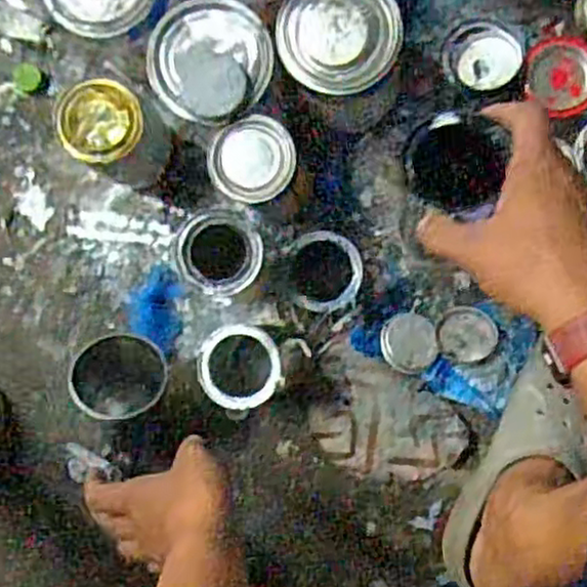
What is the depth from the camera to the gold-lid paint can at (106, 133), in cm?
68.5
